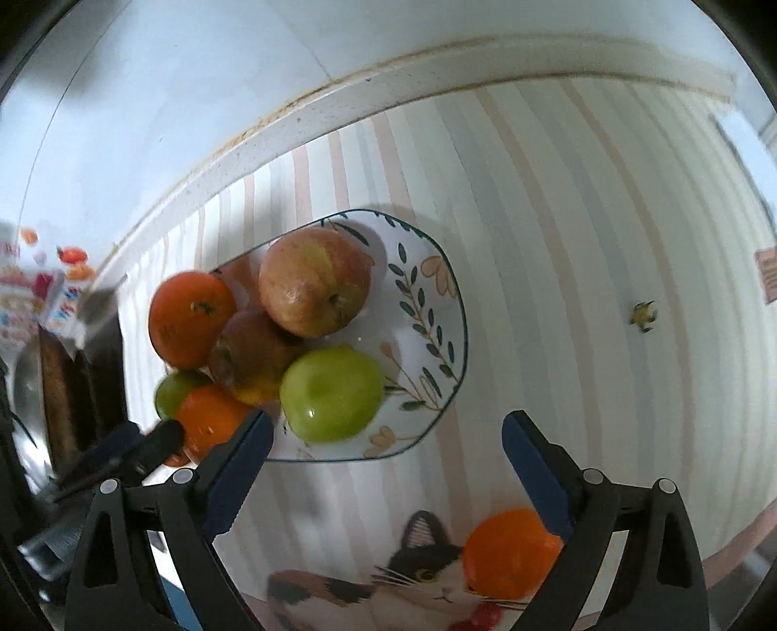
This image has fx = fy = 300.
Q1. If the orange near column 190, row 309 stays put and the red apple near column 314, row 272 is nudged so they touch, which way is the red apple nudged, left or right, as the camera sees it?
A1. left

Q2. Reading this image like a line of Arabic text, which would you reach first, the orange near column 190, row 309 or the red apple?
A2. the red apple

